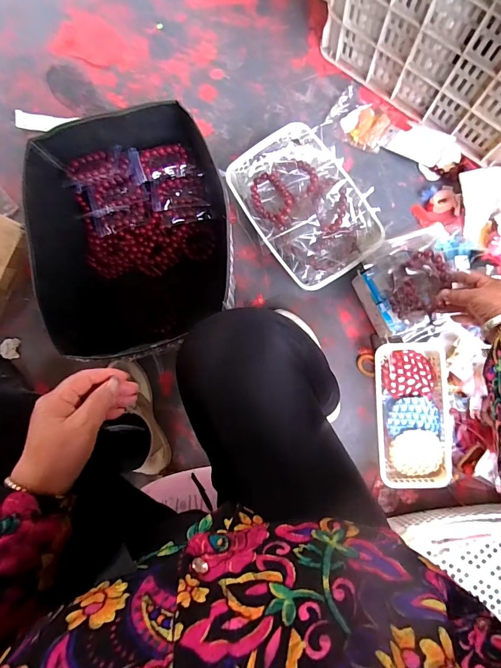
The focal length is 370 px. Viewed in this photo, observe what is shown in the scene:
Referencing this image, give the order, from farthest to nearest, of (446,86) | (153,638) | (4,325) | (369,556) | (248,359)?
1. (4,325)
2. (446,86)
3. (248,359)
4. (369,556)
5. (153,638)

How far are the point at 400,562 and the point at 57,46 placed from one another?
1.161 metres

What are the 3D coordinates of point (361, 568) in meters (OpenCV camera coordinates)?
(0.065, 0.138, 0.218)

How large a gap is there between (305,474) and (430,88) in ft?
2.560

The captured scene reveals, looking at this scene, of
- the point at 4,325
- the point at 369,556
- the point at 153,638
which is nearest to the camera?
the point at 153,638

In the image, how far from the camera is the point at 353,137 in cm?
79.1

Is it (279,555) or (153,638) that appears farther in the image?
(279,555)

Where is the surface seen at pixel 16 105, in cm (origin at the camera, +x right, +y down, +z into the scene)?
(-54.6, -53.4, 84.7)

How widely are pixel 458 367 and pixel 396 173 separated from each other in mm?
425

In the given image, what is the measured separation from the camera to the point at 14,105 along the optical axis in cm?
84.6

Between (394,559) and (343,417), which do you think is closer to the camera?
(394,559)

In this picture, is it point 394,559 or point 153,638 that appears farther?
point 394,559

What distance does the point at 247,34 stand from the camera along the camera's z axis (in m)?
0.834

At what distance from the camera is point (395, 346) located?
74.0 cm

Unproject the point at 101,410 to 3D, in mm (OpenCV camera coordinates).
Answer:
(-137, 70, 337)

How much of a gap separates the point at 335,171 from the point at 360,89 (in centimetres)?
26.3

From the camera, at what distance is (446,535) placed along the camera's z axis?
63.6 cm

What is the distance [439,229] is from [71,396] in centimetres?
72.2

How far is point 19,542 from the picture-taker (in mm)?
276

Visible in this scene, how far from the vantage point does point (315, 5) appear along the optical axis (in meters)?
0.826

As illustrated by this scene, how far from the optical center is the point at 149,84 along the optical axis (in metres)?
0.837

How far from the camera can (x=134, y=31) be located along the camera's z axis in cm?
83.9

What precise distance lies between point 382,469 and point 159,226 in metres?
0.653
